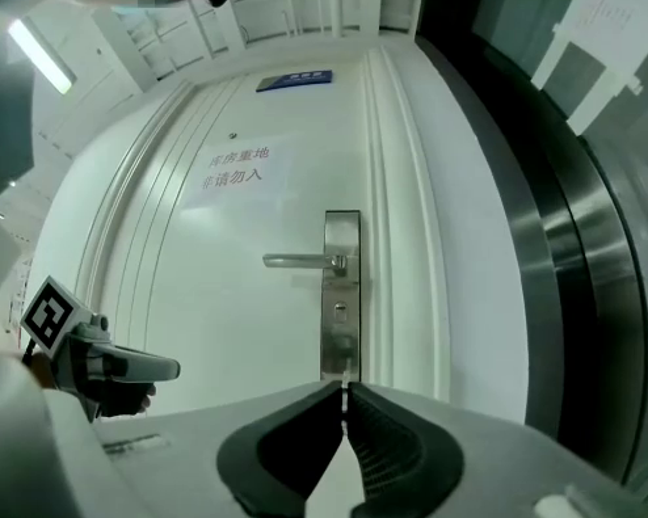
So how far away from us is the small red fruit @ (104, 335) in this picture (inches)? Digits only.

no small red fruit in this image

What distance is the point at (365, 147) from the camera at (inches)? Digits only.

18.0

I'd like to know which is nearer the camera: the point at (228, 143) or the point at (304, 340).

point at (304, 340)

Depth of the point at (176, 336) minus depth of the handle @ (301, 261) (inches)? Digits only.

2.4

